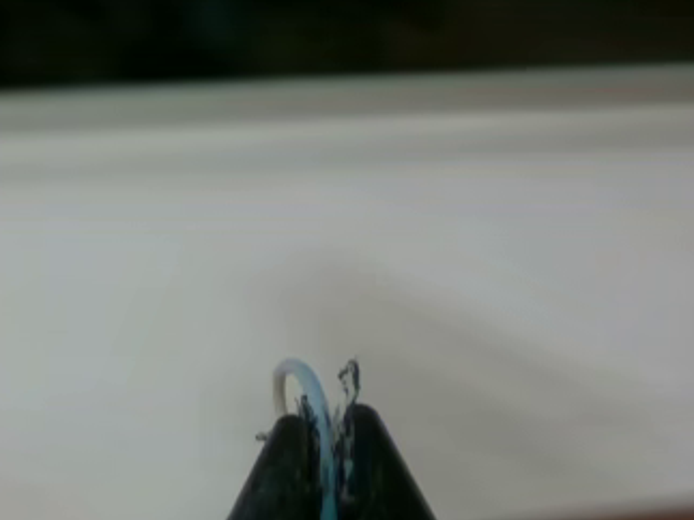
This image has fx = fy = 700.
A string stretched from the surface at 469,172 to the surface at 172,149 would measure 164mm.
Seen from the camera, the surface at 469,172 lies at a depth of 394mm.
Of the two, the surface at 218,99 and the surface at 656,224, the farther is the surface at 656,224.
